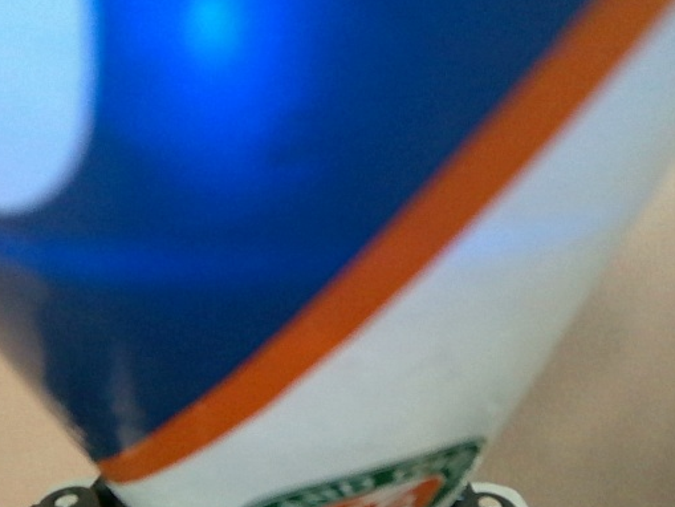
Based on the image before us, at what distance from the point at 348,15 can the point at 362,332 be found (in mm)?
38

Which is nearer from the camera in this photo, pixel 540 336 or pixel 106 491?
pixel 106 491

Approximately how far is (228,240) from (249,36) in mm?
22

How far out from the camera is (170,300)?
0.06m

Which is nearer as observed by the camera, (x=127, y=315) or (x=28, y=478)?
(x=127, y=315)

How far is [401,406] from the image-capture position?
3.02 inches

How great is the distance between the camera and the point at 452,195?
0.215 feet

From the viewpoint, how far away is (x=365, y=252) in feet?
0.20

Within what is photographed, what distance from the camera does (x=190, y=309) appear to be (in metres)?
0.06

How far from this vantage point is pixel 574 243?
4.02 inches

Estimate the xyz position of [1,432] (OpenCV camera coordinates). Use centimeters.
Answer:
(-11.8, 6.3, 17.5)

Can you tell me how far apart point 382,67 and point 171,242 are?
3.4 cm

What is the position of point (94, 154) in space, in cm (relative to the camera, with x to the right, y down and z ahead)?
(-2.7, -1.1, 5.6)

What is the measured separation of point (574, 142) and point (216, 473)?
0.222ft

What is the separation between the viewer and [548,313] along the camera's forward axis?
193 millimetres

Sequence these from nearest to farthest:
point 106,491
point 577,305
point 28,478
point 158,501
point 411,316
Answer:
point 411,316
point 158,501
point 106,491
point 28,478
point 577,305

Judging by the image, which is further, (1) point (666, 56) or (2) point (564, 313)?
(2) point (564, 313)

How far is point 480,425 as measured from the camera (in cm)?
11.5

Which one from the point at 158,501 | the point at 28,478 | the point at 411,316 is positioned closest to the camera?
the point at 411,316

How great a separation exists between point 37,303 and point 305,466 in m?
0.04

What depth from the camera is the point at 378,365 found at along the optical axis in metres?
0.07

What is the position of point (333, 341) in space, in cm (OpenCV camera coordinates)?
(-0.1, 1.1, 6.5)

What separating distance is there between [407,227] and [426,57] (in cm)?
2.6
